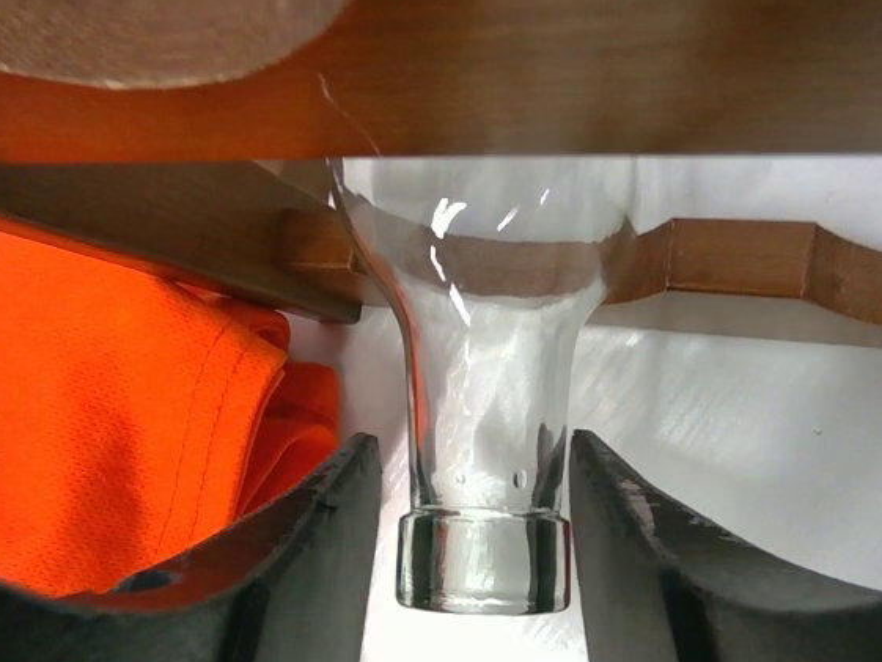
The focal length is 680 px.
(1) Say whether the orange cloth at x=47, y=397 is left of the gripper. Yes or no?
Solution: Yes
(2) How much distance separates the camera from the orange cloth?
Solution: Approx. 5.8 in
